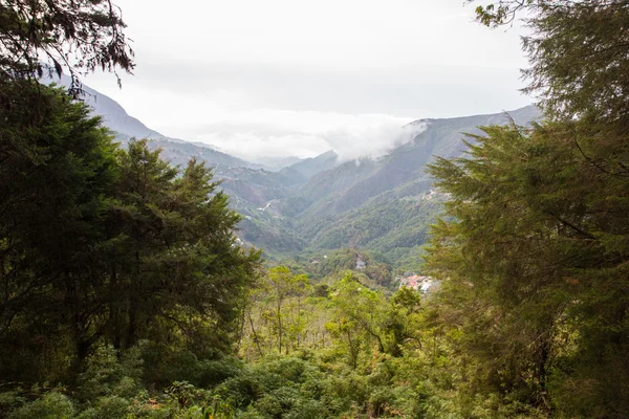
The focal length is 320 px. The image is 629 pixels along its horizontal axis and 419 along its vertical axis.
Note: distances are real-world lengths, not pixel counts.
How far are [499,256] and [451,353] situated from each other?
512cm

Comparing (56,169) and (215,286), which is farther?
(215,286)

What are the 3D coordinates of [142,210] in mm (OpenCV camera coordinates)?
(-4535, 14, 8430)

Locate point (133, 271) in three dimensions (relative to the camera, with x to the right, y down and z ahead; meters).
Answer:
(-4.53, 1.56, 8.02)

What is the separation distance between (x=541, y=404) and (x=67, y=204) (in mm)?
10536

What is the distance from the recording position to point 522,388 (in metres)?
6.97

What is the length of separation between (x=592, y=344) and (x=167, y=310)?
31.7 feet

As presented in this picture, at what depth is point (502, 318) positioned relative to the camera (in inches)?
235

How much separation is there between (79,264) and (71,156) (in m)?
2.42

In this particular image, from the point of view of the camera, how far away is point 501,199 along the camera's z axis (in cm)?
535

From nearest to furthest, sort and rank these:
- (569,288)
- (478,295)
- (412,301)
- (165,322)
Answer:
(569,288)
(478,295)
(165,322)
(412,301)

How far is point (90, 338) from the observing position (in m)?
7.76

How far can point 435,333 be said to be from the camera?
482 inches

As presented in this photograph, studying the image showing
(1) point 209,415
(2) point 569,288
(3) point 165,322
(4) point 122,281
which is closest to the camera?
(2) point 569,288

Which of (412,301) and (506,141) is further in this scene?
(412,301)

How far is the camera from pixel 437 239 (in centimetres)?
1135

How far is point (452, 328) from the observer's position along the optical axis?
10.3 metres

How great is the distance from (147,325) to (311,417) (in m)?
5.62

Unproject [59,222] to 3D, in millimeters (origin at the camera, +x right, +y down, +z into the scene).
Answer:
(-5267, 270, 6613)

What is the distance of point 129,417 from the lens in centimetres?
454

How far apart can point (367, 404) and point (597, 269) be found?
6.88m

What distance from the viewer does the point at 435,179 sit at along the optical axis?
359 inches

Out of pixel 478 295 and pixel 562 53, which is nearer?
pixel 562 53
